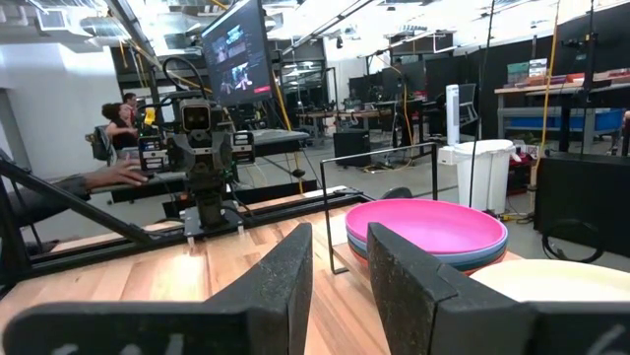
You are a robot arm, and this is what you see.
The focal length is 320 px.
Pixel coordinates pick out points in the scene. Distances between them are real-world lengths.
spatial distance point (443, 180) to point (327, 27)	3.1 meters
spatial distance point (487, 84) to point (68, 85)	5.9 meters
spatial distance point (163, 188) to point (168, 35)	4.1 meters
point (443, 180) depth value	3.3 meters
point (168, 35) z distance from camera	4.4 meters
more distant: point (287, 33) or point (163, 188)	Point (287, 33)
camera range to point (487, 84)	4.2 meters
